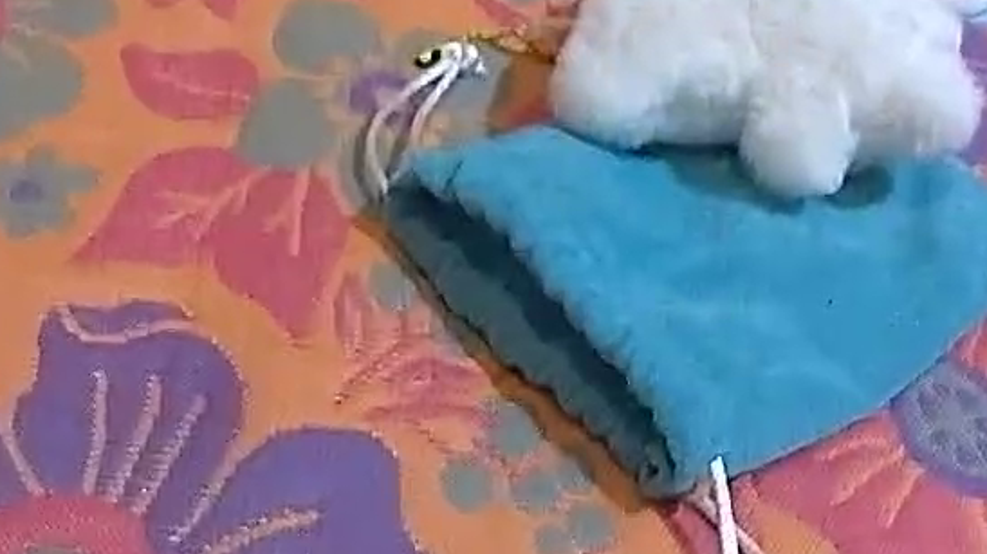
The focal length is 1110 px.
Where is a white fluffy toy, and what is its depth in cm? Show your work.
Location: (823, 65)
Opposite edges: (579, 10), (977, 128)
Span in the image = √((977 − 579)² + (128 − 10)²) = 415 px
True span ≈ 8.8 cm
Distance = focal length × true span / span in the image = 1110 × 8.8 / 415 = 23.5 cm
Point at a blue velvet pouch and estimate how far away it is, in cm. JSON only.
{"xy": [702, 318], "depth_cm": 18.9}
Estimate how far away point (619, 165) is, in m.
0.218
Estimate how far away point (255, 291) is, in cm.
19.2
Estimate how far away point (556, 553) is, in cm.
16.5
